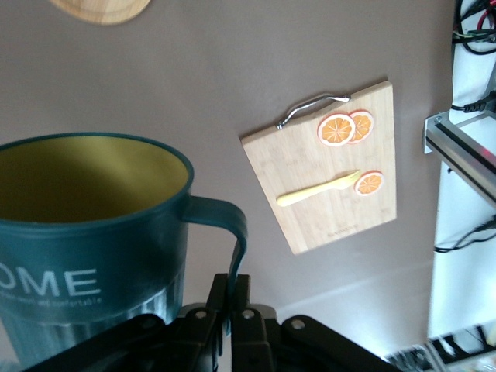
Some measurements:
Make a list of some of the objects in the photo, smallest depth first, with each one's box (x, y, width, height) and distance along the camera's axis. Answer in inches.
- orange slice: [318, 113, 37, 33], 18.2 in
- orange slice: [348, 110, 26, 34], 18.3 in
- wooden cutting board: [241, 81, 155, 173], 19.4 in
- yellow knife: [277, 170, 84, 37], 21.3 in
- orange slice: [354, 170, 30, 26], 22.1 in

